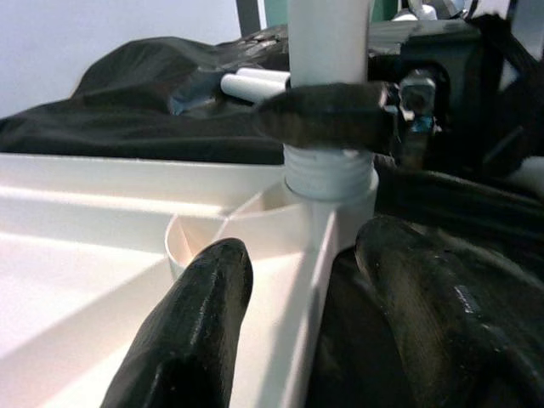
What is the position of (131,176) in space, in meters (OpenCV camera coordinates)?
(-0.098, -0.017, 0.230)

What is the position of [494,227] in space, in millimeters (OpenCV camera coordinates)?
(127, 15, 198)

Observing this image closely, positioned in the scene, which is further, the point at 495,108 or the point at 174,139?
the point at 174,139

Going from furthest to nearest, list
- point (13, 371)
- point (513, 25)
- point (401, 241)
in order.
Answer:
point (13, 371) > point (513, 25) > point (401, 241)

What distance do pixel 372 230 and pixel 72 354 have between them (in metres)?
0.141

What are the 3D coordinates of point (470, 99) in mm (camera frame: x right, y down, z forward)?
(70, -37, 122)

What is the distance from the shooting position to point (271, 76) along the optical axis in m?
0.383

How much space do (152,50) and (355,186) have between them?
0.417 m

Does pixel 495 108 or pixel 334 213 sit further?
pixel 334 213

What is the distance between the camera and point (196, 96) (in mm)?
398

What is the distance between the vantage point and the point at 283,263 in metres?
0.177

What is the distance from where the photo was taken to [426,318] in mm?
66

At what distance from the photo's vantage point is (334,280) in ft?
0.588

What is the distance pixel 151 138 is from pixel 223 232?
173 millimetres

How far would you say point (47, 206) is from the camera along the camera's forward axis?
0.216 m

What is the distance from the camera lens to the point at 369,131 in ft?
0.437

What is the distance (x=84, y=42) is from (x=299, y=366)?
1.955 ft

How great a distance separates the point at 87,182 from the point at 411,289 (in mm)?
235

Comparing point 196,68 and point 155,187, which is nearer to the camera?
point 155,187

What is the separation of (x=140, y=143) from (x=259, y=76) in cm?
16.7

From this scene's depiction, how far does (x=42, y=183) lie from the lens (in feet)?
0.808

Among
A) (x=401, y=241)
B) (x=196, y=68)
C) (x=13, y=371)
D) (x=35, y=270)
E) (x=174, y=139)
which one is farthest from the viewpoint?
(x=196, y=68)

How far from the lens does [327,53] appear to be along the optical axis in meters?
0.143
